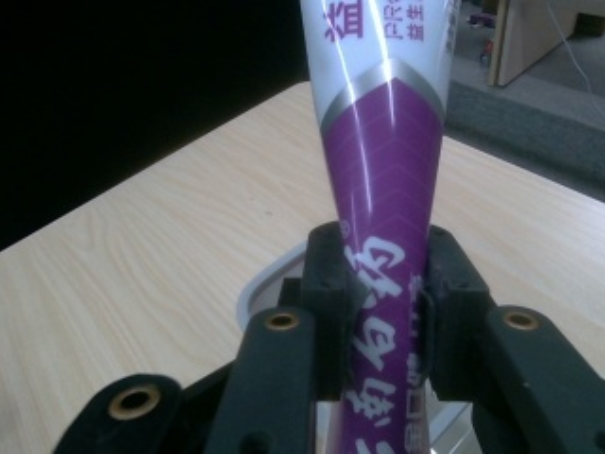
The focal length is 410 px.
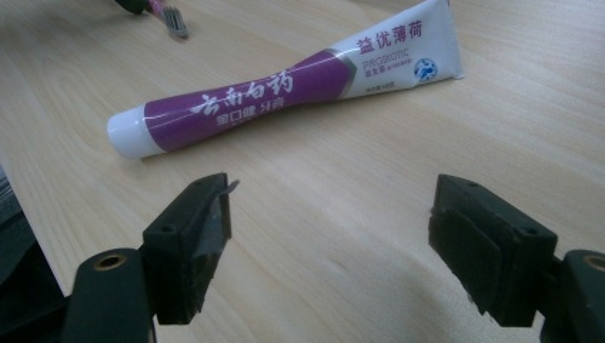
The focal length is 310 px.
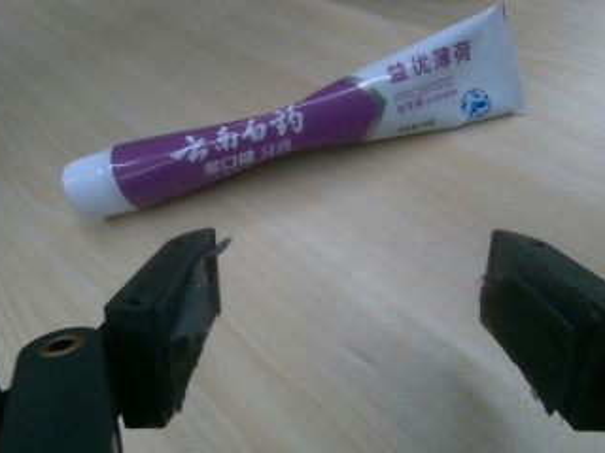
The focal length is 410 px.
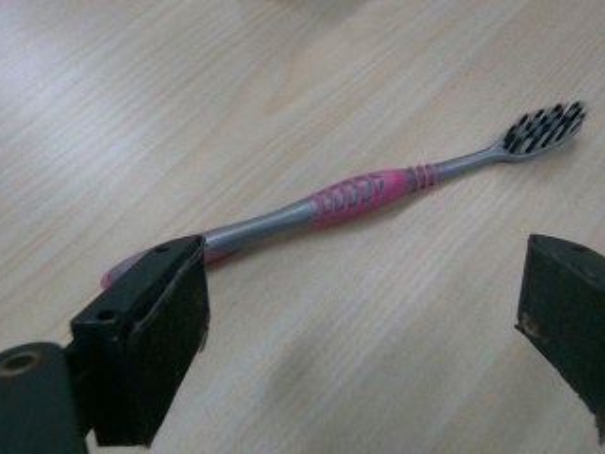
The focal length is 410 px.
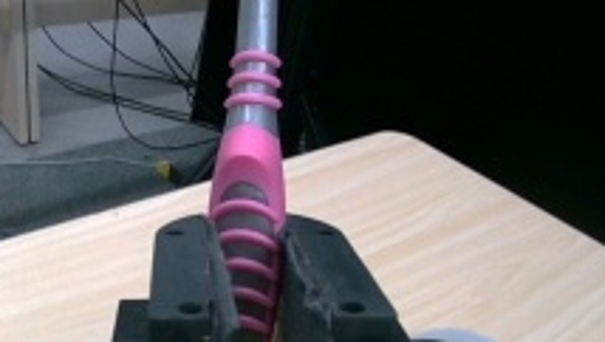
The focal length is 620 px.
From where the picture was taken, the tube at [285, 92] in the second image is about 0.16 meters away.
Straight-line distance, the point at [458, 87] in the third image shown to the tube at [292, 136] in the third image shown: 0.07 meters.
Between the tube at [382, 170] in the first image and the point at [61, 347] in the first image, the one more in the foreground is the tube at [382, 170] in the first image.
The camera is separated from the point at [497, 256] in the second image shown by 0.07 meters.
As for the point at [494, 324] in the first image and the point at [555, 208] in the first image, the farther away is the point at [555, 208] in the first image.
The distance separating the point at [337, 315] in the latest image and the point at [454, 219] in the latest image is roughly 0.42 meters.
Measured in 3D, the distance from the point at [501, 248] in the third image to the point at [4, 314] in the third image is 0.19 meters.
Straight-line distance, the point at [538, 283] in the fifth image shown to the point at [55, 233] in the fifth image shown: 0.32 meters.
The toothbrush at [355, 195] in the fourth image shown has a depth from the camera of 0.15 meters.
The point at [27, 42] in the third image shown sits 0.32 meters from the camera.
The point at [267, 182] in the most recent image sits 0.12 meters from the camera.
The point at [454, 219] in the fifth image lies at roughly 0.49 meters from the camera.
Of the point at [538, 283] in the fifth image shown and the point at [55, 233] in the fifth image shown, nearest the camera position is the point at [55, 233] in the fifth image shown.
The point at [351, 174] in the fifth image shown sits 0.52 meters from the camera.
